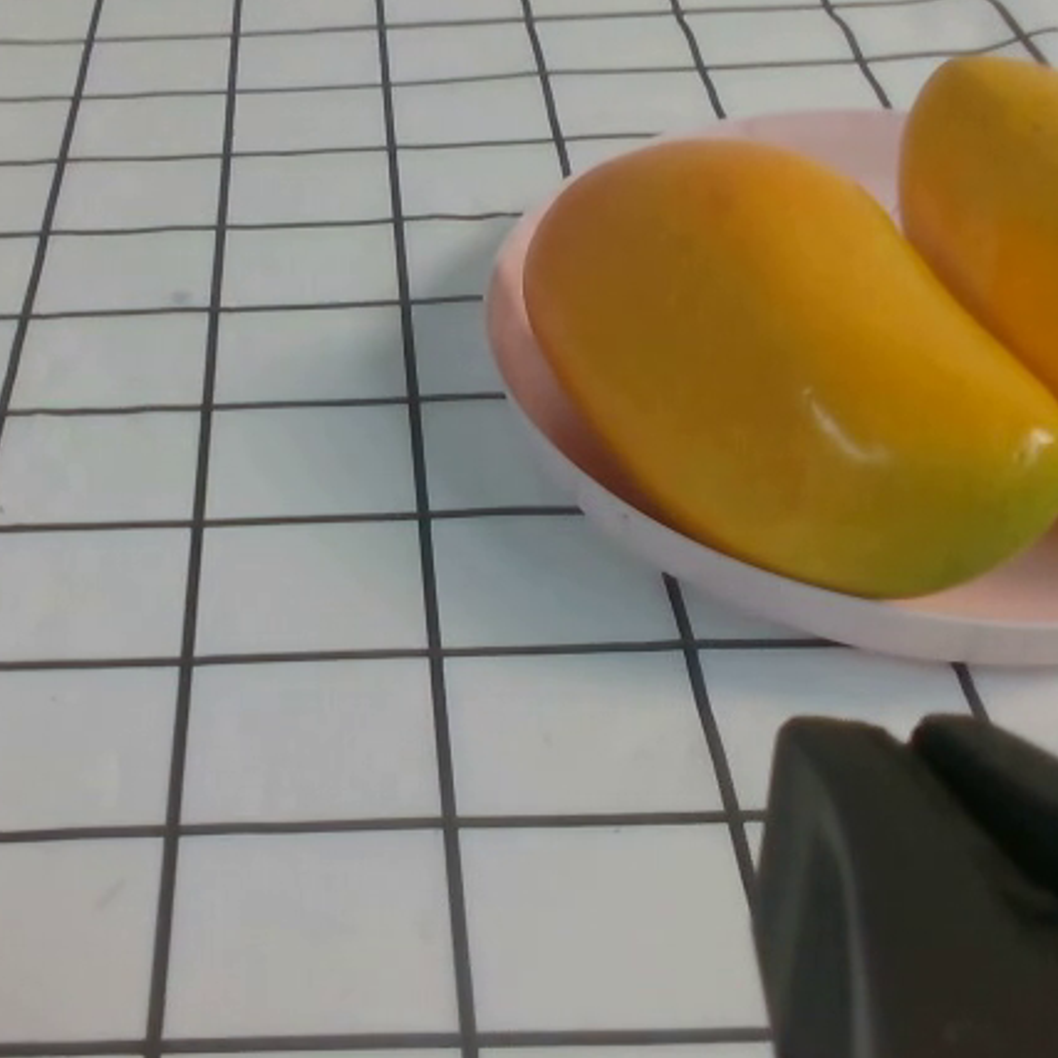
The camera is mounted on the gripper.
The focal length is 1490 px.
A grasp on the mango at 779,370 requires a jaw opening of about 2.6 inches.
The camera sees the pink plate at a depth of 11.2 inches.
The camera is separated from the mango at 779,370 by 10.3 inches.
